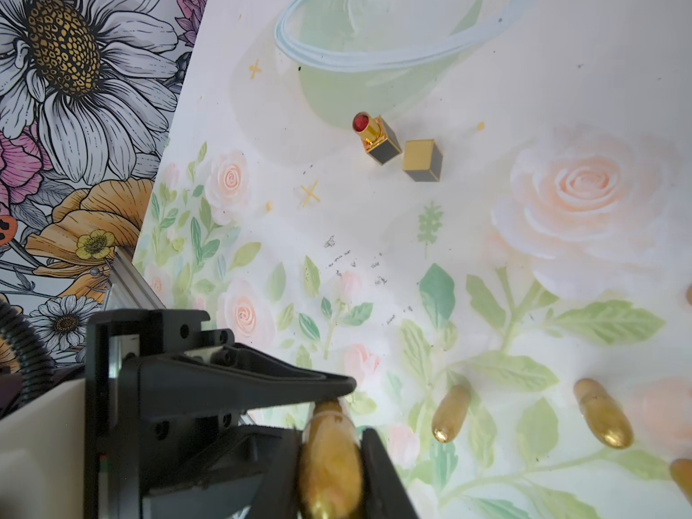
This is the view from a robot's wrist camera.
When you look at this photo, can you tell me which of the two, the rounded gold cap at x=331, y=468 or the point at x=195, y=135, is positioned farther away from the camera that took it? The point at x=195, y=135.
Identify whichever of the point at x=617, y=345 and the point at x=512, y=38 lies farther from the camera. The point at x=512, y=38.
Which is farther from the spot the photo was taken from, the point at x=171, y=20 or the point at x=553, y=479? The point at x=171, y=20.
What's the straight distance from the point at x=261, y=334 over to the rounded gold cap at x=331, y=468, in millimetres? 329 mm.
